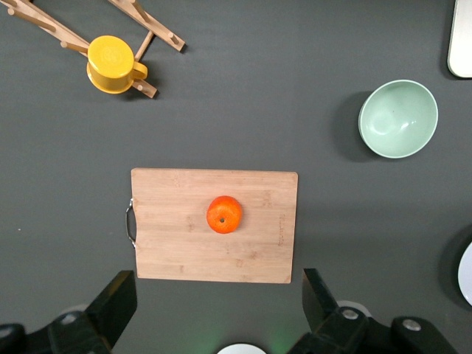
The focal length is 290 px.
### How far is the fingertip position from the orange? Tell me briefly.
roughly 356 mm

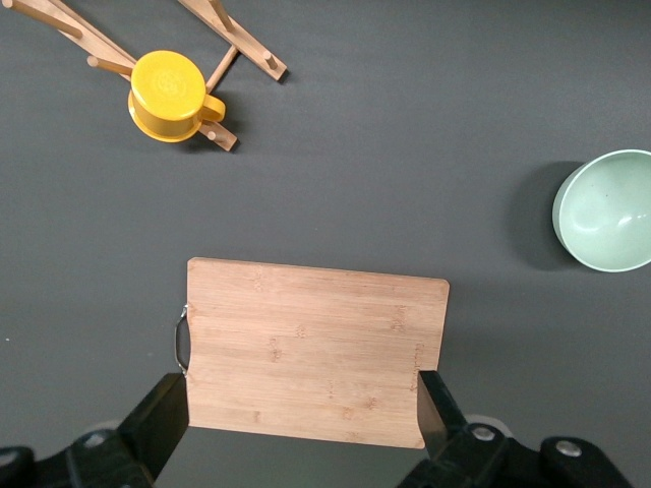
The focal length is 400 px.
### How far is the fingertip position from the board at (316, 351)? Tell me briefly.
roughly 357 mm

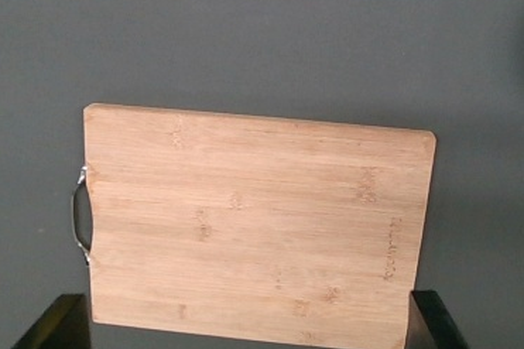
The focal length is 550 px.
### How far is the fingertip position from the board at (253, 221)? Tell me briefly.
roughly 374 mm

